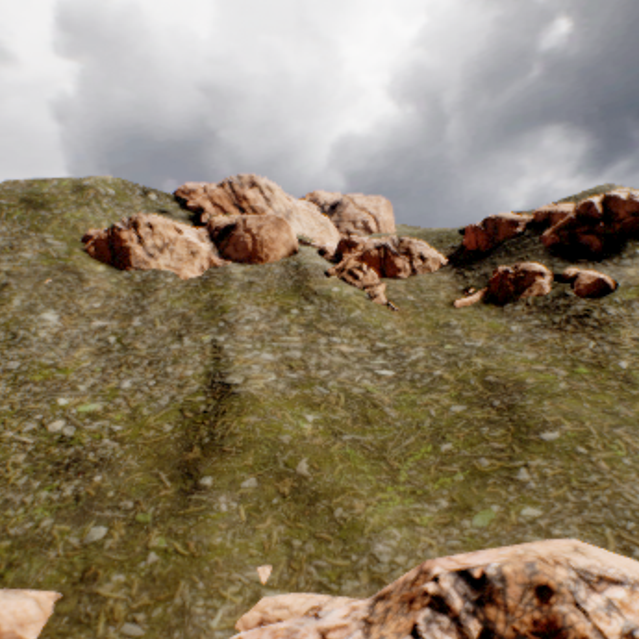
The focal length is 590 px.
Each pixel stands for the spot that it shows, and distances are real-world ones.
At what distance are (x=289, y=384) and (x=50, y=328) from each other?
83.8ft

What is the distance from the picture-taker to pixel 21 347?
2058 inches

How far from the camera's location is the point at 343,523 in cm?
3037

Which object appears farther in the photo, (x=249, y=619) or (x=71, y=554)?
(x=71, y=554)

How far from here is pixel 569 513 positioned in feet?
93.4

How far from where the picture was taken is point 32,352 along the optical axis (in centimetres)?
5171

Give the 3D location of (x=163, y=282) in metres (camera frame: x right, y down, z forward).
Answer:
(-16.84, -3.70, 65.65)

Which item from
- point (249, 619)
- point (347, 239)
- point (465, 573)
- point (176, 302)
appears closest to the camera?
point (465, 573)

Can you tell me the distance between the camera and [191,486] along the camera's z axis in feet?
114

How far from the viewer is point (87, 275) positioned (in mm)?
67170

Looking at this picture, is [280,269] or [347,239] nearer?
[280,269]

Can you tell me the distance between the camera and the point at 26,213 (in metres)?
80.0

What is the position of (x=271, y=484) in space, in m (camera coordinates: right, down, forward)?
(-2.79, 9.73, 33.90)

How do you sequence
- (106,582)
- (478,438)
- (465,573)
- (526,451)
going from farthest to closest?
(478,438)
(526,451)
(106,582)
(465,573)

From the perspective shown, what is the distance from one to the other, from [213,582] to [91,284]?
45.3m

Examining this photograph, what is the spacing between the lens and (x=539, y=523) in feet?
92.7

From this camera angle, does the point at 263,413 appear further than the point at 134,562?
Yes

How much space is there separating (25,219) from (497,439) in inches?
2675

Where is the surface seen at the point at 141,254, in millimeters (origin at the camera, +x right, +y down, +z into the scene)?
(-20427, -7112, 70056)

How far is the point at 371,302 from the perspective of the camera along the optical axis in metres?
59.5

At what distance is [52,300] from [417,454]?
41.9m

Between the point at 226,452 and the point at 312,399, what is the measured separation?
8.15 meters

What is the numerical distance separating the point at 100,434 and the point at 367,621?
1101 inches
